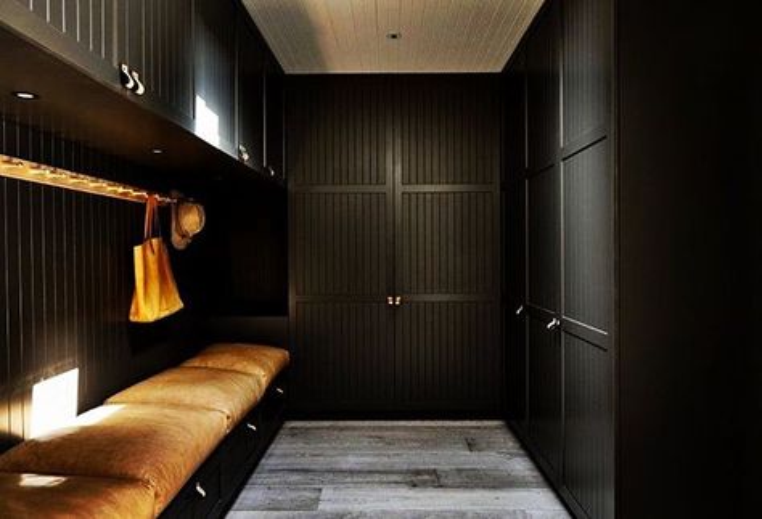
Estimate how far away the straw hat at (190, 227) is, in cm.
363.1
